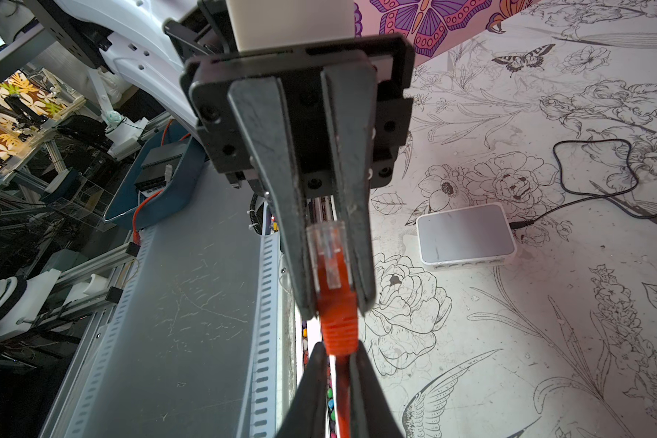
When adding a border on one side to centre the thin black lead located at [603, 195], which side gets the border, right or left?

Right.

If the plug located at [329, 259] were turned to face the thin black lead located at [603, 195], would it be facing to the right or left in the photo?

Right.

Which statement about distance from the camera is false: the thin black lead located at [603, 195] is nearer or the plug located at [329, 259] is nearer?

The thin black lead is nearer.

